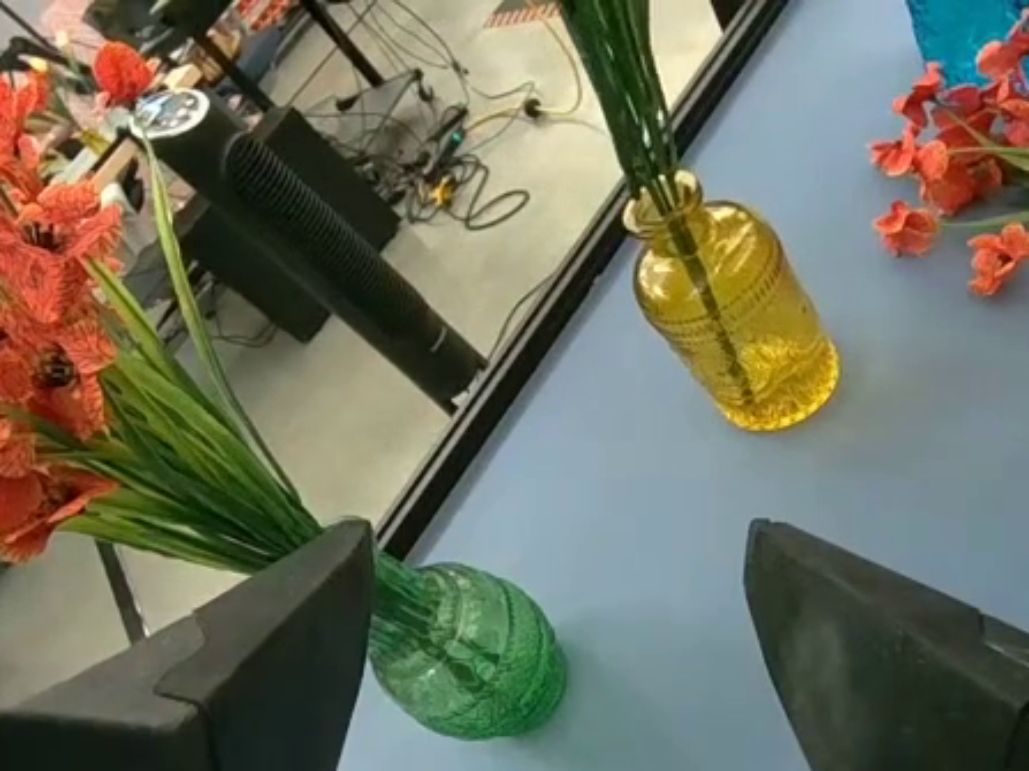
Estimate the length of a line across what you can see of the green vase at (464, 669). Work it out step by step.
Real size ≈ 6.9 cm
Edges: (456, 737), (477, 570)
Size in the image = √((477 − 456)² + (737 − 570)²) = 168 px
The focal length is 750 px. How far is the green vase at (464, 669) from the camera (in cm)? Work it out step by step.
Depth = focal length × real size / size in the image = 750 × 6.9 / 168 = 30.8 cm
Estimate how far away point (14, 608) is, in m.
3.03
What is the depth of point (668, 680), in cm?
32.2
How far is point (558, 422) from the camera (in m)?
0.45
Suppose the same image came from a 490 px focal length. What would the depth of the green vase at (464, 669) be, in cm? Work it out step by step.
Depth = focal length × real size / size in the image = 490 × 6.9 / 168 = 20.1 cm
